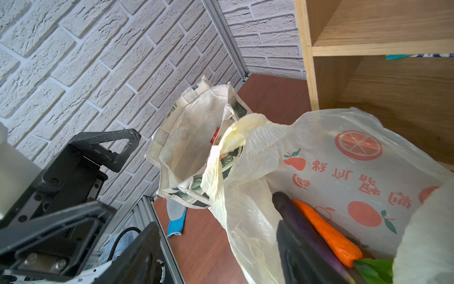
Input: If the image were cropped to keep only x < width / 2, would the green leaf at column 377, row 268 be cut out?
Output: yes
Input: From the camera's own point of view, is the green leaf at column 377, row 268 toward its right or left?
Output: right
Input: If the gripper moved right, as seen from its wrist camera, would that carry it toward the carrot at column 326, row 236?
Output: yes
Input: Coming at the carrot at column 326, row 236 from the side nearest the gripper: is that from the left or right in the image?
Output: left
